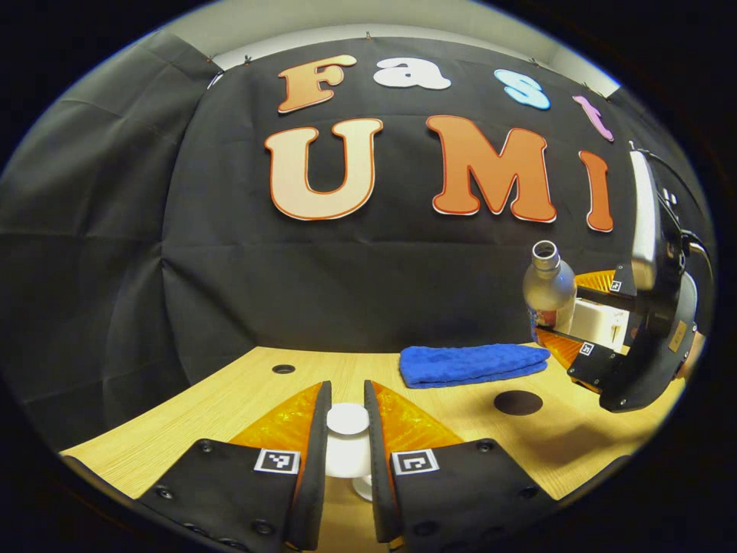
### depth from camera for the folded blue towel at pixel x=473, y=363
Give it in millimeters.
474 millimeters

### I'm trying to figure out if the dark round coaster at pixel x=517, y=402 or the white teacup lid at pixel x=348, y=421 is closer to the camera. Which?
the white teacup lid

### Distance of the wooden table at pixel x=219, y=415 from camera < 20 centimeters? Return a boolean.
false

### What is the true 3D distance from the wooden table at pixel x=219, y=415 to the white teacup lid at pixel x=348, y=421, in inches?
14.0 inches

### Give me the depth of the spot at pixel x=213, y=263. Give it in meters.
0.585 meters

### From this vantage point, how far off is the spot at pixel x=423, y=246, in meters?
0.585 meters

